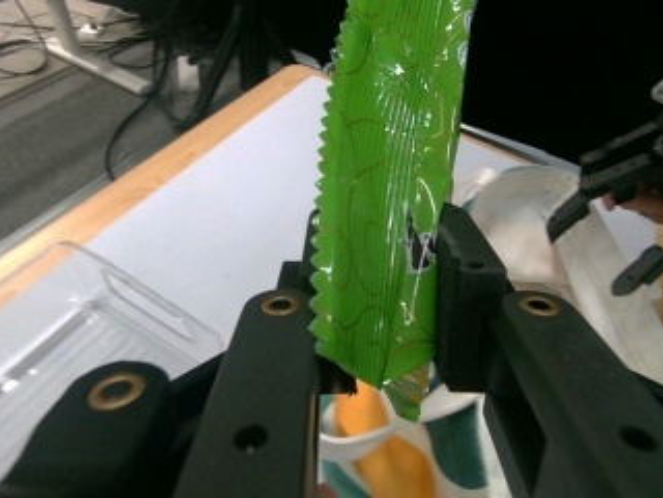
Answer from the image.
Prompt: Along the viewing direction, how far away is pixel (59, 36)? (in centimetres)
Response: Approximately 176.2 centimetres.

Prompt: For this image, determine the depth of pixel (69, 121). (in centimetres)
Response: Approximately 154.7 centimetres.

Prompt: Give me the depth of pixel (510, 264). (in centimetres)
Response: Approximately 40.0 centimetres.

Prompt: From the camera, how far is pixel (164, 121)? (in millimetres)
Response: Approximately 1602 millimetres.

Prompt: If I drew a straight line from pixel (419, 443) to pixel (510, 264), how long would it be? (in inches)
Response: Approximately 7.8 inches.

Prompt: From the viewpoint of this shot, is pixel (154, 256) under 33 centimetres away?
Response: No.

